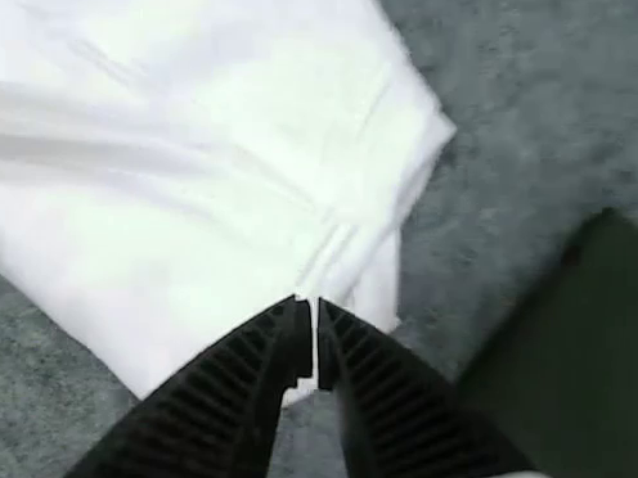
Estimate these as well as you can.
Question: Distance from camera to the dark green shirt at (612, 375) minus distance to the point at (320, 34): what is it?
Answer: Approximately 3.5 cm.

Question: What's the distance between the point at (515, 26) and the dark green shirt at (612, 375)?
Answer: Approximately 13.0 cm.

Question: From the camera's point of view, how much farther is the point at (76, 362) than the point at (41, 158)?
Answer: Approximately 2.7 cm.

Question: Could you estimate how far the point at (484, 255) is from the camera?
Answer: Approximately 20.7 cm.

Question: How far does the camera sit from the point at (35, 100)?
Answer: Approximately 16.5 cm.

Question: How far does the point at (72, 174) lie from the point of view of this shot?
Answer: Approximately 17.1 cm.

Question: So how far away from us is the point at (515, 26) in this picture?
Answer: Approximately 18.5 cm.

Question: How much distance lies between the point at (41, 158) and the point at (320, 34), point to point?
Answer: Approximately 8.8 cm.

